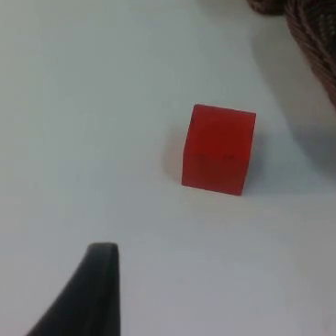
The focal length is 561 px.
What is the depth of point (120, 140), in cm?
48.8
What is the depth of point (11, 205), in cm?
45.2
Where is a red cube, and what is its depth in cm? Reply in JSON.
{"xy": [218, 150], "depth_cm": 42.0}
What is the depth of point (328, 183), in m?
0.456
